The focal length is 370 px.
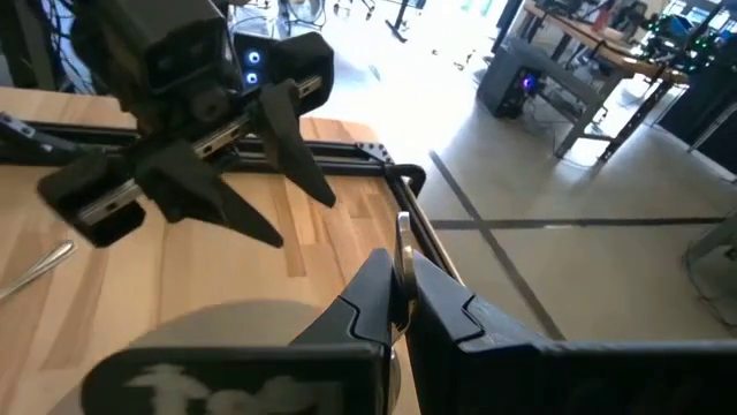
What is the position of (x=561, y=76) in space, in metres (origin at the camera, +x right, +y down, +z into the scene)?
(1.591, -1.044, 3.041)

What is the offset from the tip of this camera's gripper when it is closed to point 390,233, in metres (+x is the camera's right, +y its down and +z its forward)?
(0.027, 0.026, 0.469)

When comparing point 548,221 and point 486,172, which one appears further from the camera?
point 486,172

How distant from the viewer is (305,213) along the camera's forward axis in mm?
556

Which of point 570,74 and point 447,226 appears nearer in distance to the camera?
point 447,226

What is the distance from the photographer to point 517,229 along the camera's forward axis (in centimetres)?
214.7

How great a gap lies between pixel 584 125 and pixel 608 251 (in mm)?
1194

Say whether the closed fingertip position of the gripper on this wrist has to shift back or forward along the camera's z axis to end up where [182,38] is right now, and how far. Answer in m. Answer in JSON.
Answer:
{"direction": "forward", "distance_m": 0.080}

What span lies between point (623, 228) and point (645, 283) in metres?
0.503

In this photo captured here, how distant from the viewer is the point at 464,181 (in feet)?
7.804

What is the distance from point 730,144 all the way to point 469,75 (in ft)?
9.174

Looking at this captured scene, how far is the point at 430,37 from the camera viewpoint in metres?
4.400

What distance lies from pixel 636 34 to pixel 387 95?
6.896 ft

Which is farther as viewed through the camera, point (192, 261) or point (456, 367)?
point (192, 261)

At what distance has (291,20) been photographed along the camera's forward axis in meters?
3.380

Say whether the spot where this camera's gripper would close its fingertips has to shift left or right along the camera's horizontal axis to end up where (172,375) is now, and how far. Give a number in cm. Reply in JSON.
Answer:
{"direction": "left", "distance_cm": 2.8}

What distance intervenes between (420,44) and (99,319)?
176.11 inches

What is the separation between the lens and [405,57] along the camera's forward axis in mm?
3808

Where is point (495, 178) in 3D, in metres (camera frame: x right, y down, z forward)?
(0.867, -0.177, 2.518)

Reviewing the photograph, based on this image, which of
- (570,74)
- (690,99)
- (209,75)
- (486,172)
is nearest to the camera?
(209,75)

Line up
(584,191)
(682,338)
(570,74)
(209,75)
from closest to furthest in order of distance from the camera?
(209,75), (682,338), (584,191), (570,74)

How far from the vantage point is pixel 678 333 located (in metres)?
1.879

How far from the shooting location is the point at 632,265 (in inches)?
87.38

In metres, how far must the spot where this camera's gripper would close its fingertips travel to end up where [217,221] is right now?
0.145

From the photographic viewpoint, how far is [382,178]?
2.220 ft

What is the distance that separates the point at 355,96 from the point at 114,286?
261.1 cm

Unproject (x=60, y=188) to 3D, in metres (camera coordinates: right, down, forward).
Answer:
(-0.143, -0.007, 0.173)
